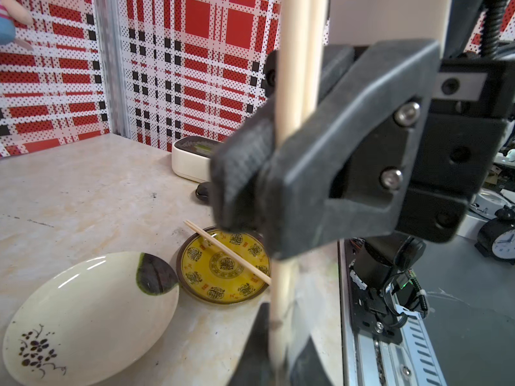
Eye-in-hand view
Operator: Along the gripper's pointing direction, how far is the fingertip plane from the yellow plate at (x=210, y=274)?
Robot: 17.5 centimetres
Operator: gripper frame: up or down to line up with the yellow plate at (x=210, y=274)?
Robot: Down
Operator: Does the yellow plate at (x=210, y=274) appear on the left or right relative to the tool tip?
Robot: Left
